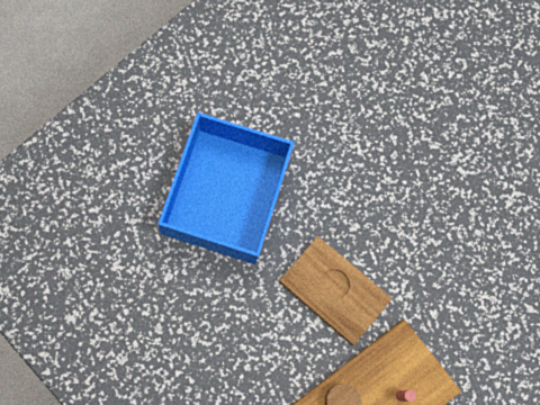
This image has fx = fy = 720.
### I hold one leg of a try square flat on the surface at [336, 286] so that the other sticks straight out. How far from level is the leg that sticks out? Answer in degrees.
90°

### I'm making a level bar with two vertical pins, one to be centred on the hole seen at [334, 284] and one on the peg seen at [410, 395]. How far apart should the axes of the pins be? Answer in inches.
3.7 inches

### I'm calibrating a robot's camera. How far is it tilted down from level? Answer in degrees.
74°

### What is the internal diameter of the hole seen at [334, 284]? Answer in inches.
0.9 inches

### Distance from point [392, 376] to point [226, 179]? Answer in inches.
7.8 inches

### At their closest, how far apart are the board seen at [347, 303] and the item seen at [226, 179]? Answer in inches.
0.9 inches

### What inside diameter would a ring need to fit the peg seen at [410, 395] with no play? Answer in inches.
0.3 inches

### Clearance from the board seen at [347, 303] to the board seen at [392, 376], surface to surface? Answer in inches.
0.3 inches

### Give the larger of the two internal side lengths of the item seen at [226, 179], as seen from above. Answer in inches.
3.5 inches

